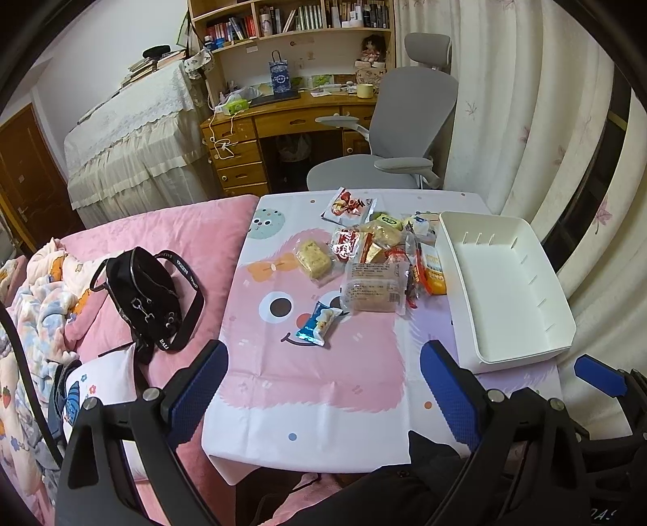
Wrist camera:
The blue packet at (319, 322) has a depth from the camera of 40.7 cm.
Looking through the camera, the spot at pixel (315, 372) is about 37.9 cm away.
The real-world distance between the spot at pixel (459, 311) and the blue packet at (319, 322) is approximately 23.5 cm.
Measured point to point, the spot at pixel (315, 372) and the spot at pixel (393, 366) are 12.6 cm apart.
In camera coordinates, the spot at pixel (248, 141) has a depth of 127.3 cm.
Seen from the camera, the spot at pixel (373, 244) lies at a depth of 48.8 cm.
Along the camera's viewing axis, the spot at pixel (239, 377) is 38.1 cm out.
